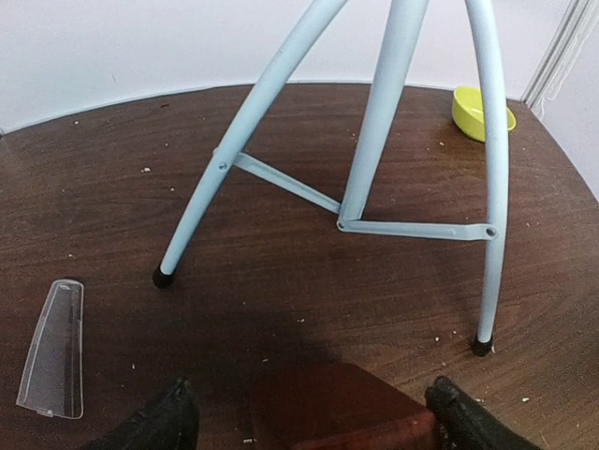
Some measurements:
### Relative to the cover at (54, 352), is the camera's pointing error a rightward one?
Yes

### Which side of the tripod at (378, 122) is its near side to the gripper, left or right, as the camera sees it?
Left

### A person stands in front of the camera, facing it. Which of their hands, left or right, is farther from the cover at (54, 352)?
Left

